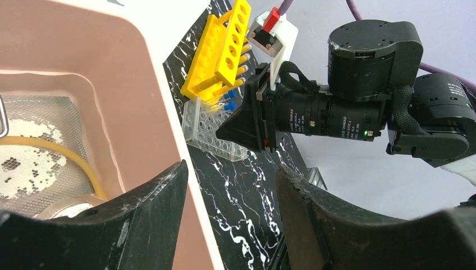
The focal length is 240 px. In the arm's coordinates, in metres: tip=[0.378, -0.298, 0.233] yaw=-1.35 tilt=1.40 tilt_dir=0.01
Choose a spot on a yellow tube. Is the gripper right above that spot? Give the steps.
Yellow tube: pixel (65, 151)
Spot straight below the gripper: (92, 201)
Gap right in the picture ≈ -0.042 m
Gap up in the picture ≈ 0.044 m
Picture right, in the arm's axes = (cos(yaw), sin(yaw)) = (cos(-1.35), sin(-1.35)) = (0.219, -0.976)
Picture up, in the arm's axes = (-sin(yaw), cos(yaw)) = (0.976, 0.219)
Move = gap right · picture right + gap up · picture up = -0.042 · (0.219, -0.976) + 0.044 · (0.976, 0.219) = (0.034, 0.051) m
Goal = tip + move = (0.378, -0.298) + (0.034, 0.051) = (0.412, -0.247) m
Distance to move = √(0.034² + 0.051²) = 0.061 m
Lined up (within 0.02 m)? 0.061 ≥ 0.02, so no
